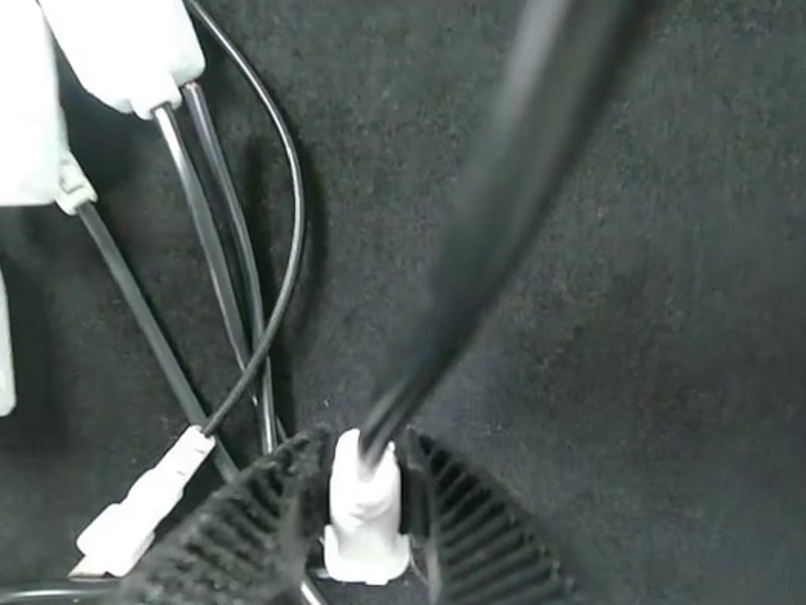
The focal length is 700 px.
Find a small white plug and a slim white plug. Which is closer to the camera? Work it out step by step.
Small white plug: pixel (366, 522), depth ≈ 12.7 cm
Slim white plug: pixel (136, 518), depth ≈ 17.1 cm
Depths: 12.7 < 17.1
Answer: small white plug
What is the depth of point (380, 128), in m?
0.181
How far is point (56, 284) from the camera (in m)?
0.190
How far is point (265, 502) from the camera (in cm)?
11.3
